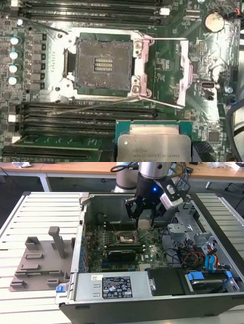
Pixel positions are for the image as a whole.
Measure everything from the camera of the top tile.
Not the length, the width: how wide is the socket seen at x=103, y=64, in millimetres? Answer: Approx. 87 mm
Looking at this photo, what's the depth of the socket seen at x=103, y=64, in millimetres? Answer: Approx. 269 mm
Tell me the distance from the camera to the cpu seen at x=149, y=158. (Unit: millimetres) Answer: Approx. 143 mm
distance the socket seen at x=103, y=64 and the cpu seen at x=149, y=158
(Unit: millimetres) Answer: Approx. 141 mm
